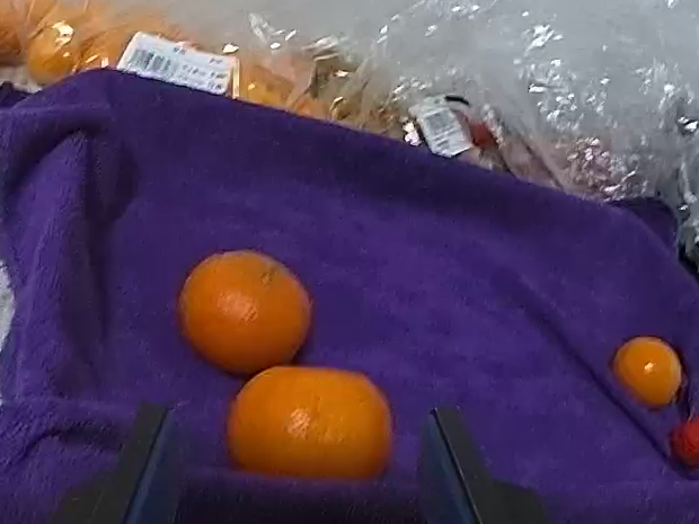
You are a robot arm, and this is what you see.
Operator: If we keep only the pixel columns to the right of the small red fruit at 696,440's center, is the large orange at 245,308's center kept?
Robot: no
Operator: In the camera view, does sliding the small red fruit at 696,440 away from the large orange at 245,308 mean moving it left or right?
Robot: right
